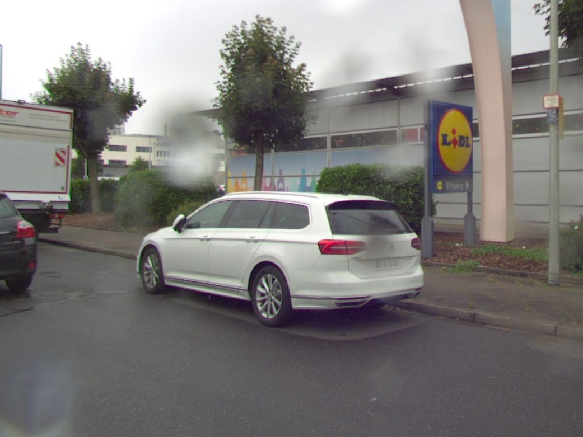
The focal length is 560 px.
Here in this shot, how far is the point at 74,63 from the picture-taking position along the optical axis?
84.3 feet

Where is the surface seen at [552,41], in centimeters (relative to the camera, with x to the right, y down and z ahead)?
(376, -249, 746)

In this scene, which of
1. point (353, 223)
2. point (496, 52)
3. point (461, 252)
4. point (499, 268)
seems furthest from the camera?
point (496, 52)

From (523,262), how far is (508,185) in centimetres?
300

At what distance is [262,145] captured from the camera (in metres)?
17.4

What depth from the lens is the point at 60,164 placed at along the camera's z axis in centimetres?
1636

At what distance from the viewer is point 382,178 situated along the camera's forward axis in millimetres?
12965

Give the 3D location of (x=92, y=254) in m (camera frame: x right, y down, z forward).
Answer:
(-4.89, 0.85, 15.05)

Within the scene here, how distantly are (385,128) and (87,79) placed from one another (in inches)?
531

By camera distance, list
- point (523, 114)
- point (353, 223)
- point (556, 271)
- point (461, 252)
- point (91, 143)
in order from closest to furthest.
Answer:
1. point (353, 223)
2. point (556, 271)
3. point (461, 252)
4. point (523, 114)
5. point (91, 143)

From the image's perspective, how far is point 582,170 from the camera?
14748 mm

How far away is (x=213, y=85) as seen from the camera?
1684 centimetres

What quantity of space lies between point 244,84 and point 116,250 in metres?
5.78

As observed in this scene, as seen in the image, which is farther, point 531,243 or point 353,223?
point 531,243

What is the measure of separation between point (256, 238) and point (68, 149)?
1154cm

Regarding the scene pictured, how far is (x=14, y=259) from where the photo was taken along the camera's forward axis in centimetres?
811

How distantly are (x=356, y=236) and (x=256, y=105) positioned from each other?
10605mm

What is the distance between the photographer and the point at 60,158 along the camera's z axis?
16.3 m

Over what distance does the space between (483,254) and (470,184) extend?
67.2 inches

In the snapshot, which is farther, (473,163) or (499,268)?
(473,163)

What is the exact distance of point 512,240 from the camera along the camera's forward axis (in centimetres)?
1203

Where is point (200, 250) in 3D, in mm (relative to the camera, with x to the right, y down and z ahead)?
(-1114, 386, 7358)

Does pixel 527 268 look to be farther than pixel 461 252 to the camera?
No
